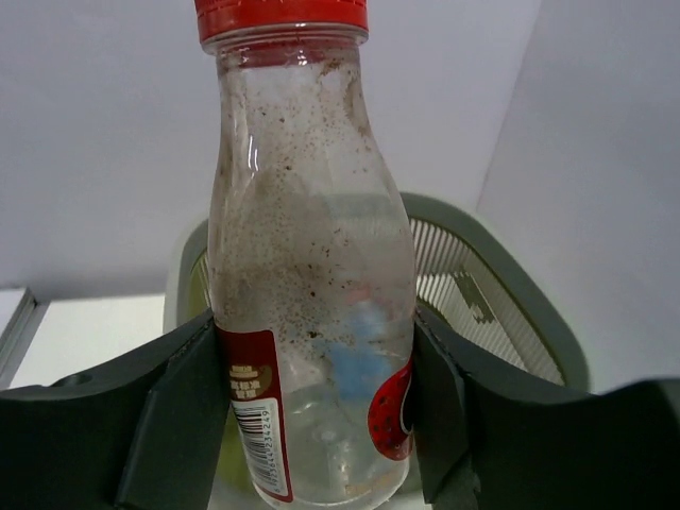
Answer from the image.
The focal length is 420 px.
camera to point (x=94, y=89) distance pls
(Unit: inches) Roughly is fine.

19 inches.

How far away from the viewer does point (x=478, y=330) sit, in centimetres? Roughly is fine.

35 centimetres.

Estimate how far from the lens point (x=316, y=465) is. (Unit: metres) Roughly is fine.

0.12 metres.

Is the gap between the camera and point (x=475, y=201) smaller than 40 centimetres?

No.

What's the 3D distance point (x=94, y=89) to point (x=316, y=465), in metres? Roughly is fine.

0.54 metres.

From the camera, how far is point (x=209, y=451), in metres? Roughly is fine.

0.11 metres.

